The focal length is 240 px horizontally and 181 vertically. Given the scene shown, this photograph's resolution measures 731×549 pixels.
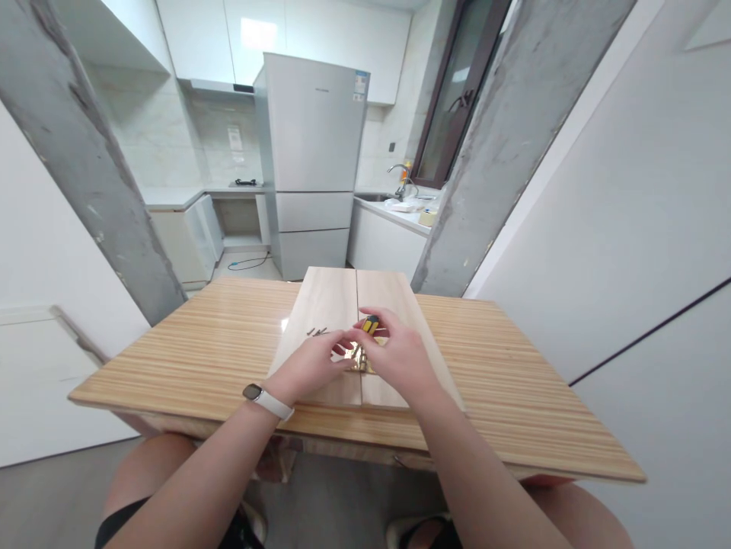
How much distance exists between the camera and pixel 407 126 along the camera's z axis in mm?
2007

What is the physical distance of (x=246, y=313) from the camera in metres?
0.569

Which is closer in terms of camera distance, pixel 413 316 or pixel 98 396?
pixel 98 396

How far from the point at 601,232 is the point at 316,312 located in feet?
2.484

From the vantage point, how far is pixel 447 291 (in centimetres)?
94.7

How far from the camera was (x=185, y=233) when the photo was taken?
4.463ft

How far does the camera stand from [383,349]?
12.18 inches

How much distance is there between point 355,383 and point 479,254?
0.623 metres

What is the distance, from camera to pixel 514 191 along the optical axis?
2.159 feet

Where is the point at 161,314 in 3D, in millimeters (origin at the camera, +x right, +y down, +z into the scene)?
(-510, 133, 532)

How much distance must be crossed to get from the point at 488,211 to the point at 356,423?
0.750 metres

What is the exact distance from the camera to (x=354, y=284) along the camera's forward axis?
0.737 m

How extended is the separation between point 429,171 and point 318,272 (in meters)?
1.868

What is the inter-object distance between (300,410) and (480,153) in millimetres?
929

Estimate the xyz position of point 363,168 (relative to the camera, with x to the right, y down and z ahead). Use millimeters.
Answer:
(-40, -1730, 2934)

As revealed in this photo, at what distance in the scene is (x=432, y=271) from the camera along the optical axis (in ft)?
3.292

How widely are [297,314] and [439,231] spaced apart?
657mm

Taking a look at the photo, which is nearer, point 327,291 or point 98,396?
point 98,396

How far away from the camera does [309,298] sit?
0.637 meters

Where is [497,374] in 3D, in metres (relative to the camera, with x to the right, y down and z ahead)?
(0.255, 0.262, 0.516)
